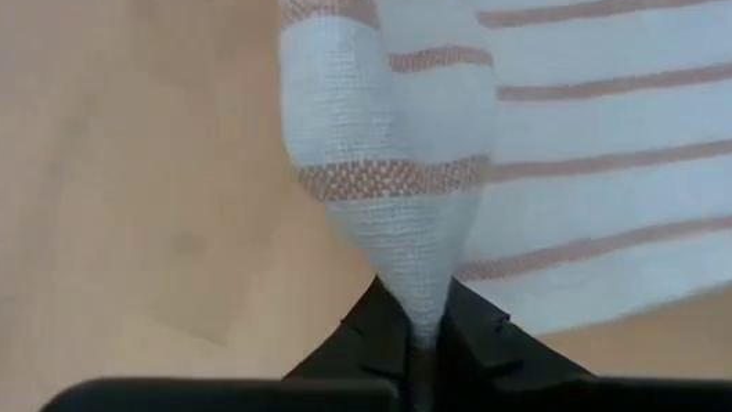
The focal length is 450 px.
**Point 449,291 from point 157,101, distance?
Options: 21 cm | 42 cm | 29 cm | 15 cm**
15 cm

**Which would the camera see as farther away: point 157,101 or point 437,284?
Options: point 437,284 | point 157,101**
point 157,101

**From this vantage point, how far off is point 520,20?
Options: 8 cm | 17 cm | 36 cm | 4 cm**
17 cm

**From the camera, how far is point 173,368?
Options: 11 cm | 19 cm**
19 cm

**does point 116,219 exceed 10 cm in distance from the camera
Options: Yes | No**
Yes

**How far is point 449,291 from where the picture was taken?
Options: 40 cm | 9 cm | 4 cm | 19 cm**
9 cm

**Estimate the distance that separates point 437,284 and point 520,20.
Options: 13 cm | 6 cm | 3 cm**
13 cm

**I'd like the distance from the camera to point 21,69.
Options: 11 cm | 7 cm | 29 cm | 18 cm**
18 cm

